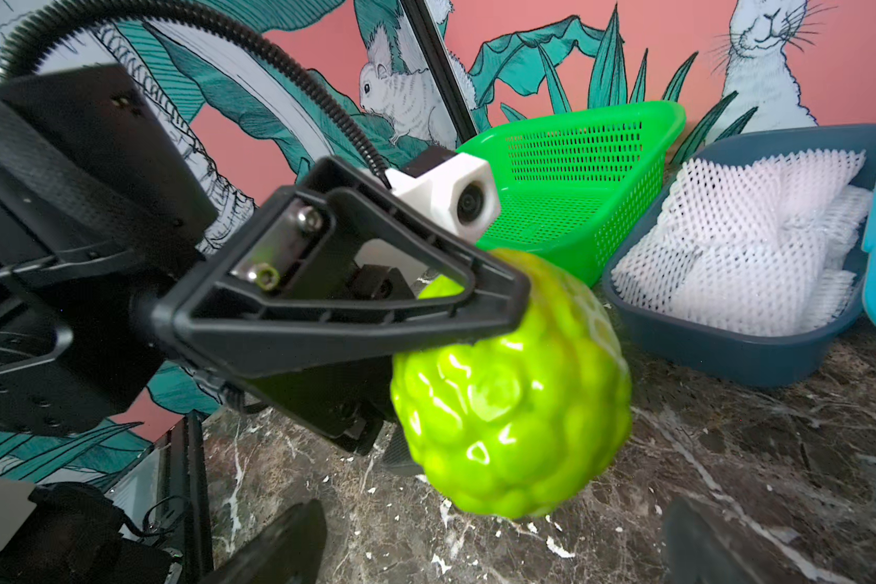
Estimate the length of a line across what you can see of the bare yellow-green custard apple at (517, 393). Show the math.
Physical span ~ 4.7 cm
Opposite edges: (464, 345), (603, 471)
Apparent span = sqrt((603 - 464)**2 + (471 - 345)**2) = 188 px
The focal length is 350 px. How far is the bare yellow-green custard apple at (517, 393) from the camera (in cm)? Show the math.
Distance from the camera = focal length * physical span / apparent span = 350 * 4.7 / 188 = 8.8 cm
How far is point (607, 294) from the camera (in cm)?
28.8
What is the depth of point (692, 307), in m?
0.27
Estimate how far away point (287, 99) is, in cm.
56.2
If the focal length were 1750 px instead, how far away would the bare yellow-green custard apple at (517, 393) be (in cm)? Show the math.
Distance from the camera = focal length * physical span / apparent span = 1750 * 4.7 / 188 = 43.8 cm
